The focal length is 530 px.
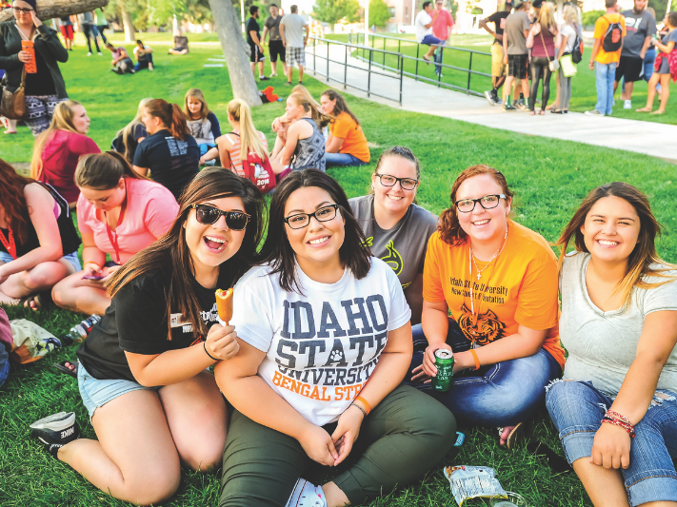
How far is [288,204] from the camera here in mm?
2421

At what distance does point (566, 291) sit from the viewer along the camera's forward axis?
273 cm

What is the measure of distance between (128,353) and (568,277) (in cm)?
222

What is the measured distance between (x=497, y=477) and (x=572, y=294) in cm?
99

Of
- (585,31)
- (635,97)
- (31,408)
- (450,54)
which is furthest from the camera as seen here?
(585,31)

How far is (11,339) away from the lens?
10.9 ft

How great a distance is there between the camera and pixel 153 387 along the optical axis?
2.82 metres

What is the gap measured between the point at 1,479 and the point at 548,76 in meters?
11.6

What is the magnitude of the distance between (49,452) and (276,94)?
41.5ft

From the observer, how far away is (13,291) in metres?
4.32

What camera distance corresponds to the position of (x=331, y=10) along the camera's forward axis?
2483 inches

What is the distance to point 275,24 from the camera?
52.7ft

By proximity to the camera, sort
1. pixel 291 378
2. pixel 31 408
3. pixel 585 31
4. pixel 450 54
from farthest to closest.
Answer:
pixel 585 31 → pixel 450 54 → pixel 31 408 → pixel 291 378

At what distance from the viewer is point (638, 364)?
2317mm

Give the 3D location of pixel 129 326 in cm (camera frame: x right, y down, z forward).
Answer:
(-95, 33, 243)

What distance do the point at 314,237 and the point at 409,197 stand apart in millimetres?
979

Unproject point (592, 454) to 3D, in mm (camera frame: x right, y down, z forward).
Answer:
(1069, 845, 2214)

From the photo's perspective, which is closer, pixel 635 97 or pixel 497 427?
pixel 497 427

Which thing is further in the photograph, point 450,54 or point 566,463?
point 450,54

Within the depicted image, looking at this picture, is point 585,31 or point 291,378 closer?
point 291,378

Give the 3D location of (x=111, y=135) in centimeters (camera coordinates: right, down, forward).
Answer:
(-462, -241, 1093)

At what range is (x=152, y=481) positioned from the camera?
246 centimetres

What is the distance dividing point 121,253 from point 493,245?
2722 millimetres
